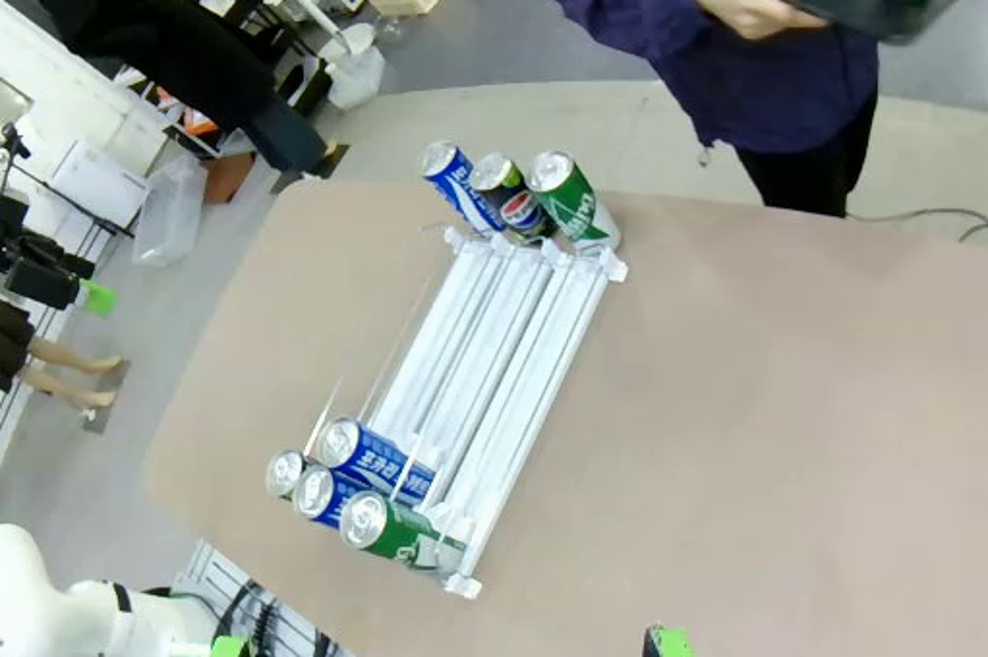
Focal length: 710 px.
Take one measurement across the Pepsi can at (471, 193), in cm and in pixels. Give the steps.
Real size ≈ 13.2 cm
Opposite edges: (427, 147), (504, 227)
Apparent size = √((504 - 427)² + (227 - 147)²) = 111 px
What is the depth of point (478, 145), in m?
2.33
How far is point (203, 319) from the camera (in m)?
2.86
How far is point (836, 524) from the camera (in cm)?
52.2
